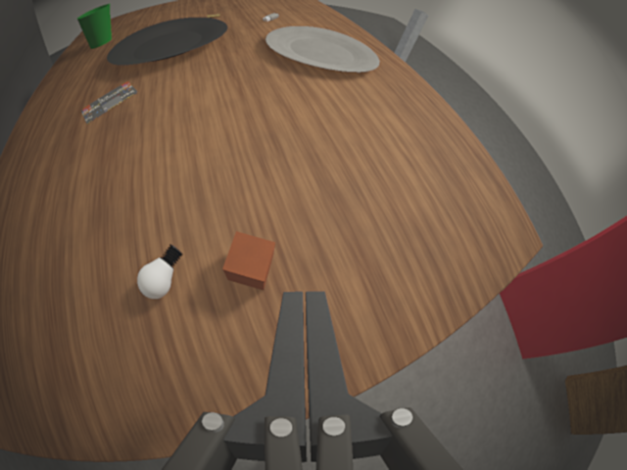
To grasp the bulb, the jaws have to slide left.
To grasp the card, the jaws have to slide left.
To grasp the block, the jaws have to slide left.
